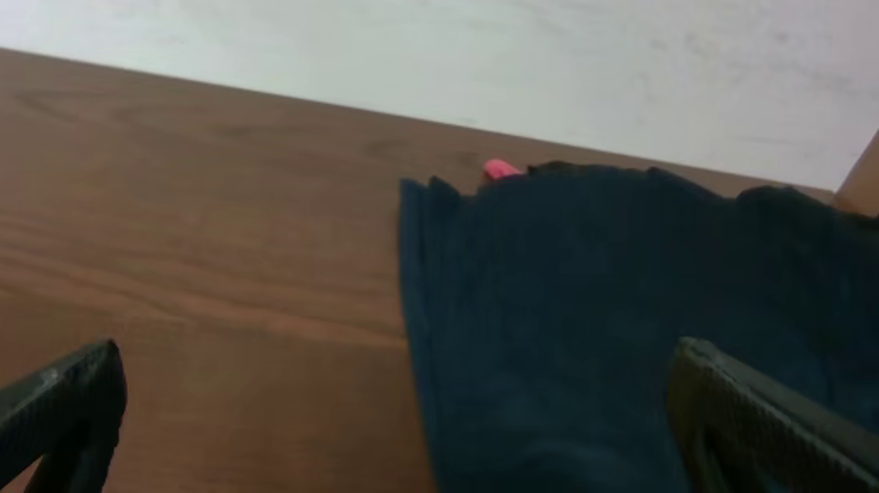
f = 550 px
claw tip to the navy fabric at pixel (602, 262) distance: 34.5 cm
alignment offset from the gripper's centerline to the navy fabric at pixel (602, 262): 15.2 cm right; 14.8 cm down
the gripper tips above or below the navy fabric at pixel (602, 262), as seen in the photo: below
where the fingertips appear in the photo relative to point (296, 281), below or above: below
